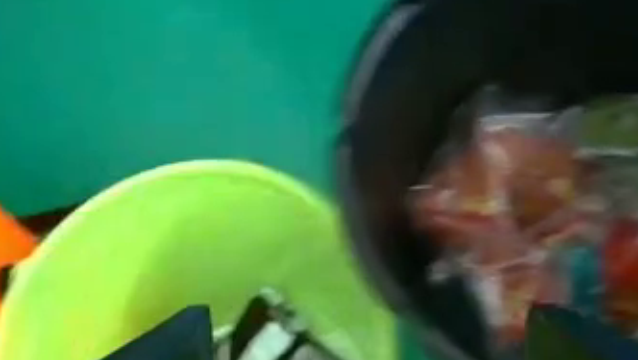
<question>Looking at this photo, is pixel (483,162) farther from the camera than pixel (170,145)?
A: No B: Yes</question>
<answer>A</answer>
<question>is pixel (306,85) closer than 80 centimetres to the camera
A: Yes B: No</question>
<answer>A</answer>
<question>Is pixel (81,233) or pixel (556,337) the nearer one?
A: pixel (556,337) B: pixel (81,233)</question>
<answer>A</answer>
